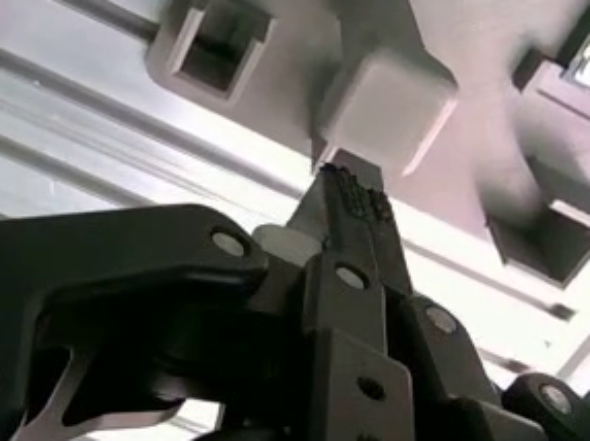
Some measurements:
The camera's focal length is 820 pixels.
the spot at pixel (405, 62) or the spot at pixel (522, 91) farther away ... The spot at pixel (522, 91)
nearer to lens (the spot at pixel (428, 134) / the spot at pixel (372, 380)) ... The spot at pixel (372, 380)
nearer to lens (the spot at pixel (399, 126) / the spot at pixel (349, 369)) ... The spot at pixel (349, 369)
